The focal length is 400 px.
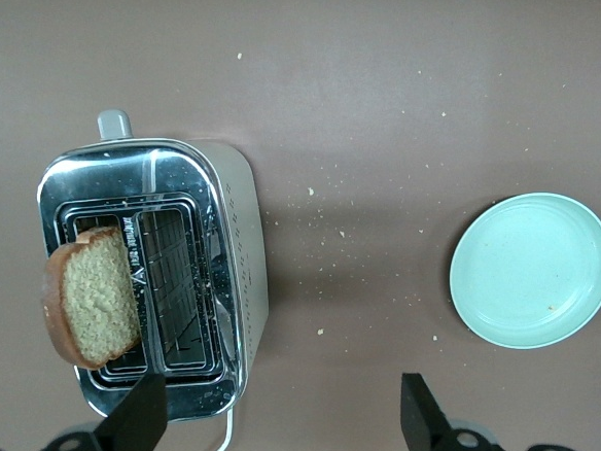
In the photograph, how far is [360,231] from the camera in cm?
49.9

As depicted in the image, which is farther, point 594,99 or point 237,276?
point 594,99

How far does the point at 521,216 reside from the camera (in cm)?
48.1

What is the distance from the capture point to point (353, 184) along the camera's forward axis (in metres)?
0.49

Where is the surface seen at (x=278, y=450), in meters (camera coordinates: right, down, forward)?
(-0.032, 0.322, 0.564)

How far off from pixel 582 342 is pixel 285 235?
0.42m

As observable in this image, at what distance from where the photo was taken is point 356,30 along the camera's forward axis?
45.6 centimetres

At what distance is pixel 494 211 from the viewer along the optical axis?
1.557ft

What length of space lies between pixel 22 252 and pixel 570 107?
706mm

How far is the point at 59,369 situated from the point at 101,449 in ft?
1.79

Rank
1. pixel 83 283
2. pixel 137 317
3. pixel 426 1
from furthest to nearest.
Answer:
pixel 426 1 → pixel 137 317 → pixel 83 283

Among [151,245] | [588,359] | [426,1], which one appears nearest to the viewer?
[151,245]

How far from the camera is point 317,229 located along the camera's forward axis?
50.0 cm

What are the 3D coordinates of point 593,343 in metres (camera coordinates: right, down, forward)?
(0.390, 0.157, 0.515)

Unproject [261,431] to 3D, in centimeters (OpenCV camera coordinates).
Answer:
(-5.5, 29.2, 55.9)

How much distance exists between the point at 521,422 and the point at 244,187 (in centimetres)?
49.9

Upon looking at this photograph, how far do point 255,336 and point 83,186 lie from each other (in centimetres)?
21.1

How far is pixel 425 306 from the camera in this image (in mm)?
514

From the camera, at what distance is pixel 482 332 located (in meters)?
0.50

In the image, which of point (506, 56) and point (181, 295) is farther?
point (506, 56)

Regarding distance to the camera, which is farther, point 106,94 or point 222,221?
point 106,94

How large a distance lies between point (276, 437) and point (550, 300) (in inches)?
16.32

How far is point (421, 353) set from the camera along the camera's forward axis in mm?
527
